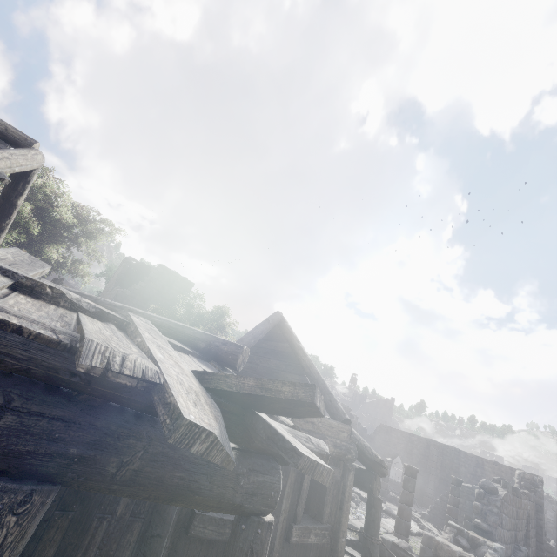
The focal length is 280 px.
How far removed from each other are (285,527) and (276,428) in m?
5.07

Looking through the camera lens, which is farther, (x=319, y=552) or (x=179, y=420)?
(x=319, y=552)

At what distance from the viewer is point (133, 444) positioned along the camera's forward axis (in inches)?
83.0

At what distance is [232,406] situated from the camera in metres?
2.49

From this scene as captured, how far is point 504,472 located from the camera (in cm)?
2852

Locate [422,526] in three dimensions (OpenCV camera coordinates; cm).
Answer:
(982, 1688, 1898)

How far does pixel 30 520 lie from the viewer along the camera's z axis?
5.68 feet

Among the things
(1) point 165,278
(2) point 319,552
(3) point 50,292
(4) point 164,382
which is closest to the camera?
(4) point 164,382

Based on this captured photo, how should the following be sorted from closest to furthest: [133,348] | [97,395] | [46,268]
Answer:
[97,395], [133,348], [46,268]

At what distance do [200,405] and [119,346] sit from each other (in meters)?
0.73

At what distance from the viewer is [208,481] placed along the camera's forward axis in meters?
2.47

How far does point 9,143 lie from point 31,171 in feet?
2.25

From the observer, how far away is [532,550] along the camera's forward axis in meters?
14.5

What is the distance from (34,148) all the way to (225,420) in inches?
332

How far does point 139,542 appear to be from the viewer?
13.0 ft

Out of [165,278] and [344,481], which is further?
[165,278]

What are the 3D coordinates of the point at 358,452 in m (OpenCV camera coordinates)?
(2.22, 4.87, 7.77)

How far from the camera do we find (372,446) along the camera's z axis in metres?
37.7

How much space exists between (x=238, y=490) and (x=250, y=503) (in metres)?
0.23

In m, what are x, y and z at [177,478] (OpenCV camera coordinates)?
(-0.83, 1.64, 2.29)

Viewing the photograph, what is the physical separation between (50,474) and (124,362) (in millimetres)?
896

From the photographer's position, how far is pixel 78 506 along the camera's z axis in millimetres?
3584
